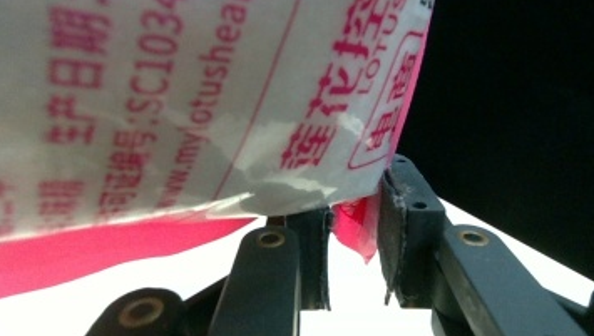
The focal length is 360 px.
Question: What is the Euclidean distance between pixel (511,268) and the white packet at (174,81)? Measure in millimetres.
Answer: 62 mm

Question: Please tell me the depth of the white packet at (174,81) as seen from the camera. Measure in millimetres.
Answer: 50 mm

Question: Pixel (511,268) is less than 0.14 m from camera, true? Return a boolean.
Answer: true

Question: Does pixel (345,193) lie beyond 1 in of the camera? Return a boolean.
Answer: true

